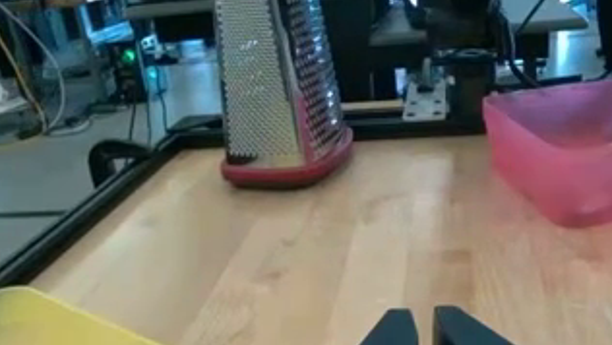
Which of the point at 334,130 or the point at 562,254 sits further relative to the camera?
the point at 334,130

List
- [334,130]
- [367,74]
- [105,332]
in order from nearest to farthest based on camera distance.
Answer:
1. [105,332]
2. [334,130]
3. [367,74]

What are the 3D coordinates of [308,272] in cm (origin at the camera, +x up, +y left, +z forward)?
(-7.5, -0.3, 47.0)

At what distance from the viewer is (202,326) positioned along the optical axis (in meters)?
0.42

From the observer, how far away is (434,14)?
691mm

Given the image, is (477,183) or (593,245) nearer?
(593,245)

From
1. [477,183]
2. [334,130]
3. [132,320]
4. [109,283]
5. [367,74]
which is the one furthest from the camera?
[367,74]

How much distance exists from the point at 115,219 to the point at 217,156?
0.18 meters

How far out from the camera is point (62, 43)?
5281 mm

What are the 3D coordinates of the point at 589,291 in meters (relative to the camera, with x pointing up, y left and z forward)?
(-0.078, -0.187, 0.393)

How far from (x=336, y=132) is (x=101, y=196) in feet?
0.81

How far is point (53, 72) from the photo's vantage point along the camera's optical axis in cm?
514.5

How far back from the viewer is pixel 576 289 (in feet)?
1.30

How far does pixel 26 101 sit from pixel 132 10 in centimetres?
421.7

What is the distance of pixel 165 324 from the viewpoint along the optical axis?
43.0cm

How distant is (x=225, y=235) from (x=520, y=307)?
0.862 ft

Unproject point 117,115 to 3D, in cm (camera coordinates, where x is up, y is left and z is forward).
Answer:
(42.3, 141.8, 492.8)

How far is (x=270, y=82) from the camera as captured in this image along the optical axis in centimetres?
60.1

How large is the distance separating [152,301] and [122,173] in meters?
0.27

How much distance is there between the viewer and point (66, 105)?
16.516ft

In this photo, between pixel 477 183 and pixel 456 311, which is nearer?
pixel 456 311

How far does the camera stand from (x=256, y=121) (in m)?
0.62

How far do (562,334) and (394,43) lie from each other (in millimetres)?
759
